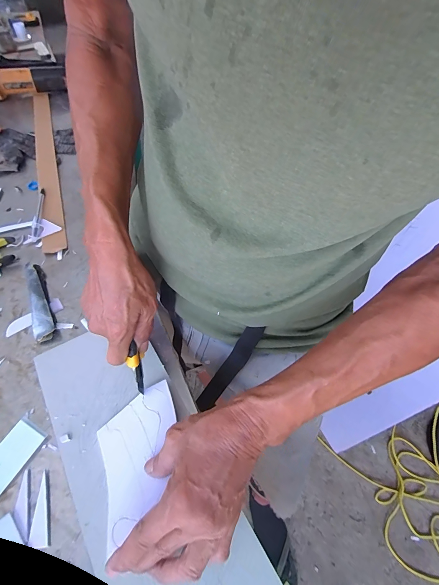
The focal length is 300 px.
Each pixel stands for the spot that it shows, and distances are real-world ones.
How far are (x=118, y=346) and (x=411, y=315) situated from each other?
10.67 inches

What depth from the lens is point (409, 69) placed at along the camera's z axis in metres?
0.13

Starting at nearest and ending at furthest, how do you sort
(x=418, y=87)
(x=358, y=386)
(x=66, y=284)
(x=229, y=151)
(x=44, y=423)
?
(x=418, y=87)
(x=229, y=151)
(x=358, y=386)
(x=44, y=423)
(x=66, y=284)

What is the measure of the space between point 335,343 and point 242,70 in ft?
0.70

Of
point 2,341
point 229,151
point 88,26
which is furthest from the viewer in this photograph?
point 2,341

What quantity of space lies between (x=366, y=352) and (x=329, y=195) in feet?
0.45

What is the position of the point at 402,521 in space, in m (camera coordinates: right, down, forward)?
(0.543, 0.680, 0.923)

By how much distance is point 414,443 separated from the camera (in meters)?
1.06

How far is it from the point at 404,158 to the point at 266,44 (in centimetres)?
9.0

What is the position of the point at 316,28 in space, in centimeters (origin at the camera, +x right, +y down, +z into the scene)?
(4.2, -11.4, 12.8)

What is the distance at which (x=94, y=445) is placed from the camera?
1.094 feet

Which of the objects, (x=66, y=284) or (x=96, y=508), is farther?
(x=66, y=284)

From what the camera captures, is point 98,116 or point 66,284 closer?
point 98,116

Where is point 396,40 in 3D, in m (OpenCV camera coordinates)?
(0.074, -0.105, 0.124)

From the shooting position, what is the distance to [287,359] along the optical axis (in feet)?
1.29

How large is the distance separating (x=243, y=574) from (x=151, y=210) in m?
0.35

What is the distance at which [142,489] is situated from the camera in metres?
0.30

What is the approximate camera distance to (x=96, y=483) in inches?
12.42

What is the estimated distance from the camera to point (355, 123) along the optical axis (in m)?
0.15

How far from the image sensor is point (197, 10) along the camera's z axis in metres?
0.15

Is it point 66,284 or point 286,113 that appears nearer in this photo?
point 286,113

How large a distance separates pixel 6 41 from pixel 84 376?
1.24 m

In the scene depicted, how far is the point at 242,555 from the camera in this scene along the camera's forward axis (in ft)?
0.94
